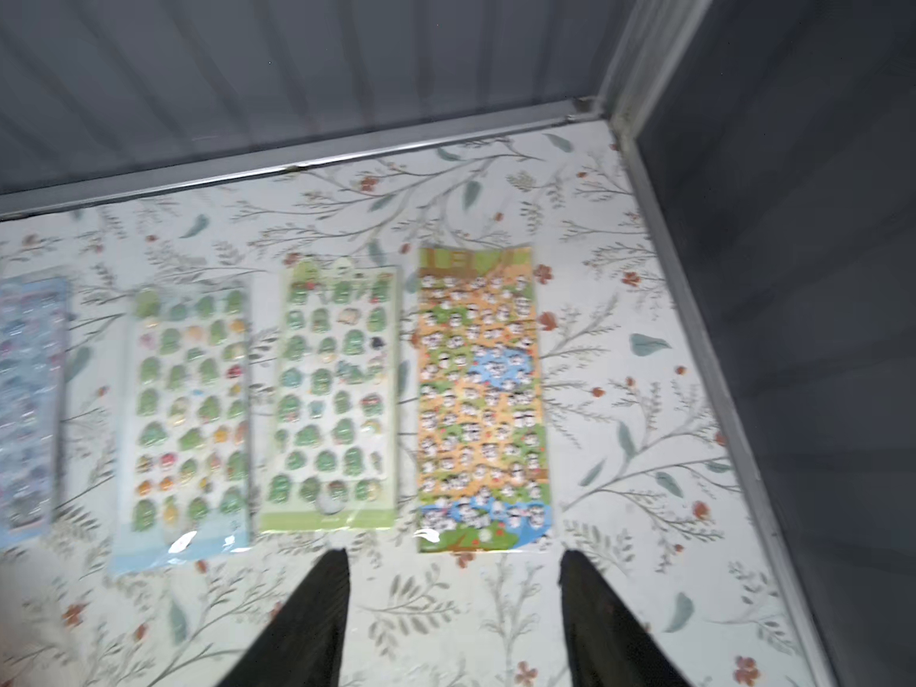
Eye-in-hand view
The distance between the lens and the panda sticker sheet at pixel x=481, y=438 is 30.2 cm.
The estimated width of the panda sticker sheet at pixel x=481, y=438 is 9.5 cm.
